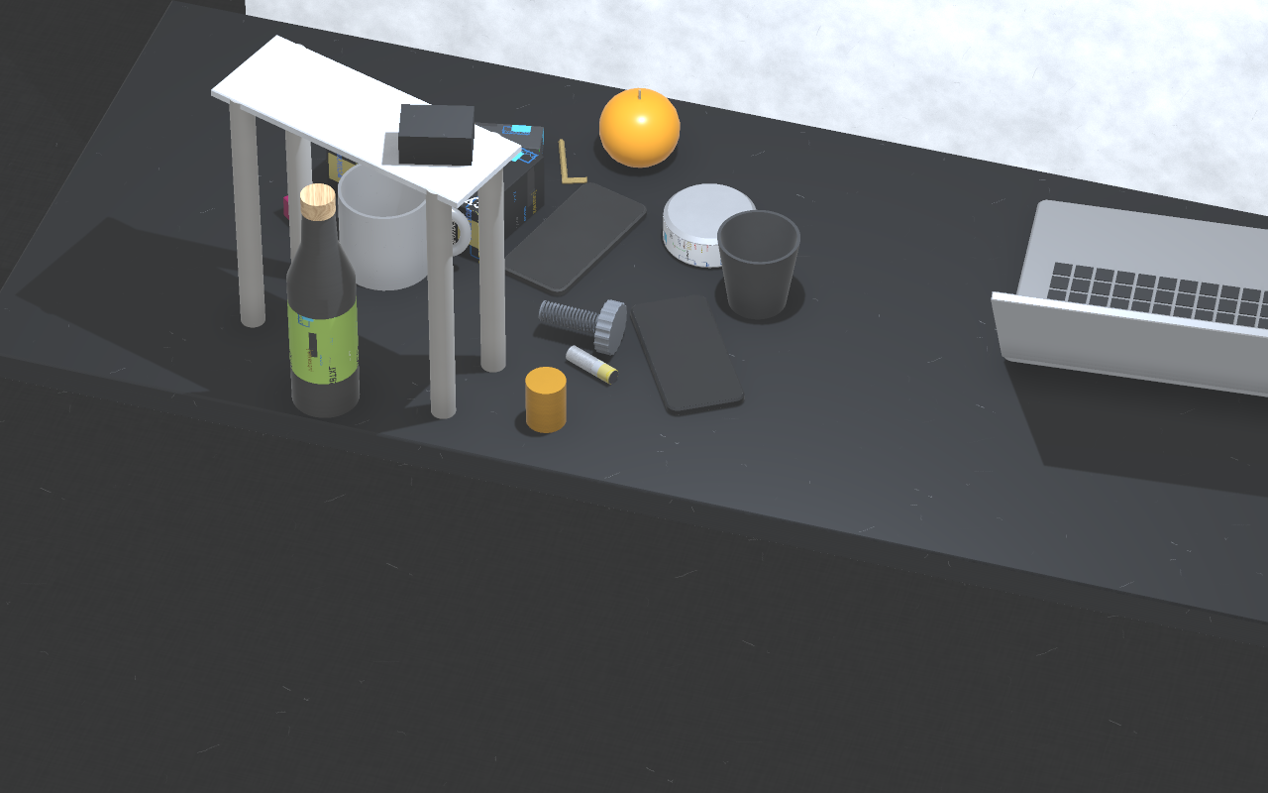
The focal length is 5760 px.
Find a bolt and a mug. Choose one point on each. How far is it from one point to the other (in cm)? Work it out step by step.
Bolt: pixel (590, 322), depth ≈ 511.7 cm
Mug: pixel (386, 229), depth ≈ 514.4 cm
Gap across the image ≈ 20.1 cm
Depth gap = 514.4 - 511.7 = 2.7 cm
Distance = √(gap across the image² + depth gap²) = √(20.1² + 2.7²) = 20.3 cm
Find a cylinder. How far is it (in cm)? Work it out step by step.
Position in the image: (546, 399)
Edge pixels: (545, 367), (545, 432)
Span in the image = 432 - 367 = 65 px
Real span ≈ 5.8 cm
Distance from the camera = focal length × real span / span in the image = 5760 × 5.8 / 65 = 514.0 cm
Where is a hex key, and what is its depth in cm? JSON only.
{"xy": [564, 168], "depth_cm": 531.4}
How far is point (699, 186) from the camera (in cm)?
524.8
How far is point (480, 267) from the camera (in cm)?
503.6
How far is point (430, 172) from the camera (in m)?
4.912
